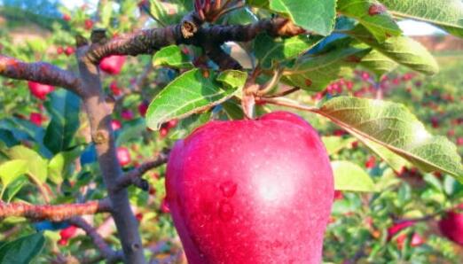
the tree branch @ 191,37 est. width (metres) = 0.015
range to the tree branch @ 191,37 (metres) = 0.368
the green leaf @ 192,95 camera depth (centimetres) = 34.9
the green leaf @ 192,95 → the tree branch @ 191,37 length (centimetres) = 3.4
